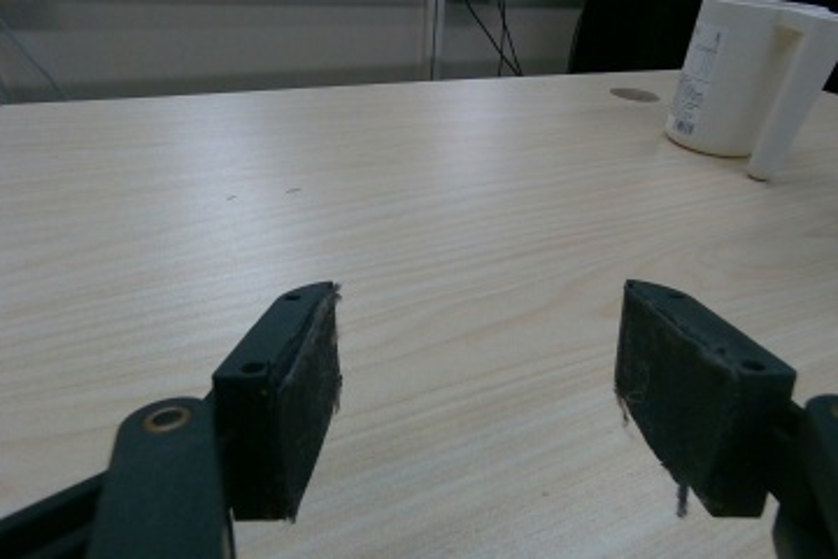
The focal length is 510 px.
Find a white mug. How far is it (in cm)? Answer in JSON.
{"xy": [739, 71], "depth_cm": 33.5}
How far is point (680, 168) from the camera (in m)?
0.358
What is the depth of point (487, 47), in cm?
148.7
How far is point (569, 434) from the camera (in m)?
0.159
